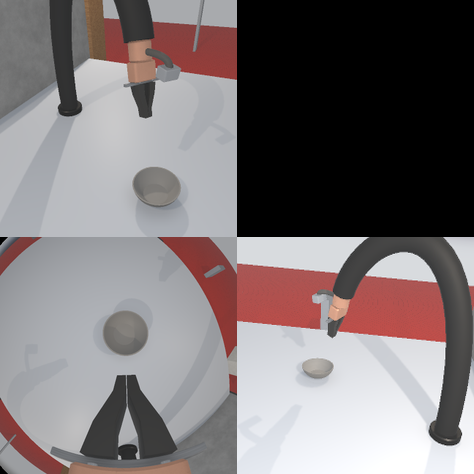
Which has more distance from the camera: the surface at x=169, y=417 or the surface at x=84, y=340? surface at x=169, y=417
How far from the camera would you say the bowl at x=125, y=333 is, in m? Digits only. 0.280
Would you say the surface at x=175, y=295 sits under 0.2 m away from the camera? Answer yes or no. no
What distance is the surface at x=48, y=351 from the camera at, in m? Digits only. 0.276
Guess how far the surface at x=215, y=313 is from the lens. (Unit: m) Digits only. 0.996
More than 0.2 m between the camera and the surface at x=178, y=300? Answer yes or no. yes
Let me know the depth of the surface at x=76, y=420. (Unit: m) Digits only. 0.304
